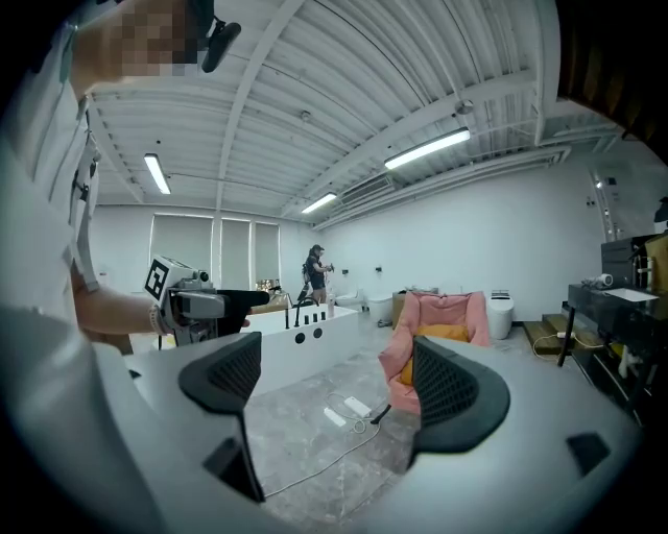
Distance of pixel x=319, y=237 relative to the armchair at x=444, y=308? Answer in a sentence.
I'd say 4.72 meters.

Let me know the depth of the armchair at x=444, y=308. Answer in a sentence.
Its depth is about 1.05 meters.

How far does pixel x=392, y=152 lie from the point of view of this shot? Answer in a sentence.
I'd say 2.12 meters.

